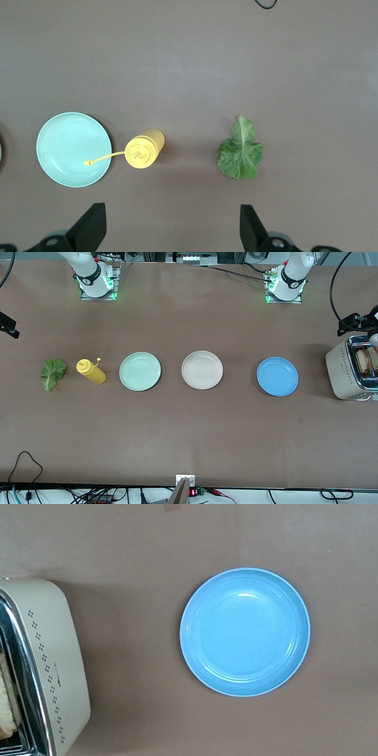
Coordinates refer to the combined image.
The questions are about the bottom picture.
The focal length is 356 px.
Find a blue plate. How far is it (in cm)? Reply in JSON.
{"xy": [244, 631], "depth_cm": 55.3}
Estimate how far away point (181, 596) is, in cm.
54.6
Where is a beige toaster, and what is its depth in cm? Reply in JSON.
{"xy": [52, 673], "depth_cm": 43.4}
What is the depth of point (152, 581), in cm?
54.0
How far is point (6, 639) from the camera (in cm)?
37.6
